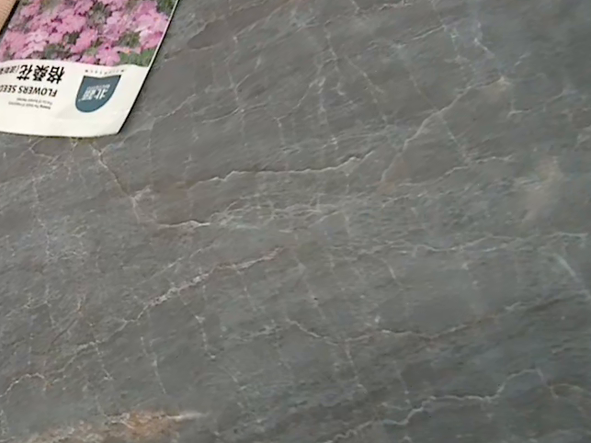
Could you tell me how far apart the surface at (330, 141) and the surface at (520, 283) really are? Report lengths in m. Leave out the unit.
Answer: 0.089
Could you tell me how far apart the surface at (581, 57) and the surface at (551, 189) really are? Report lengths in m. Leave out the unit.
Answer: 0.057
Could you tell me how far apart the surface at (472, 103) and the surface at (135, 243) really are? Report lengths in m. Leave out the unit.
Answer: 0.145
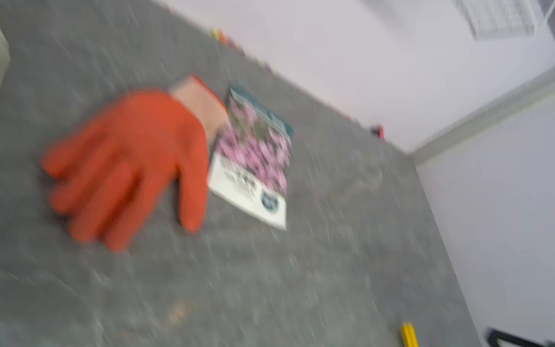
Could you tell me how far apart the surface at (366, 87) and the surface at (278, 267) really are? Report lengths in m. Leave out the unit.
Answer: 0.486
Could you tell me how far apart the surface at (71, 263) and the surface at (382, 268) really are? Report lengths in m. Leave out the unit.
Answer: 0.443
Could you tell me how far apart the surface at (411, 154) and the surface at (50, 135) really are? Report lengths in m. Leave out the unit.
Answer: 0.869
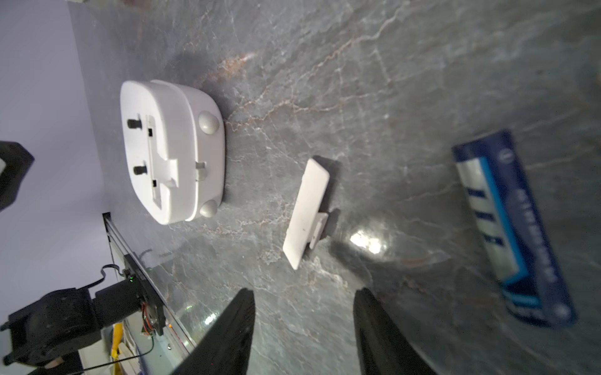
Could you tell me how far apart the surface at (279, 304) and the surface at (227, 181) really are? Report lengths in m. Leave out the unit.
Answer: 0.089
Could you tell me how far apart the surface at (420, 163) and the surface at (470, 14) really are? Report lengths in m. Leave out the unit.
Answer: 0.042
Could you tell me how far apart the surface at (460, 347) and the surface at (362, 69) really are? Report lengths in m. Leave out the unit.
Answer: 0.104
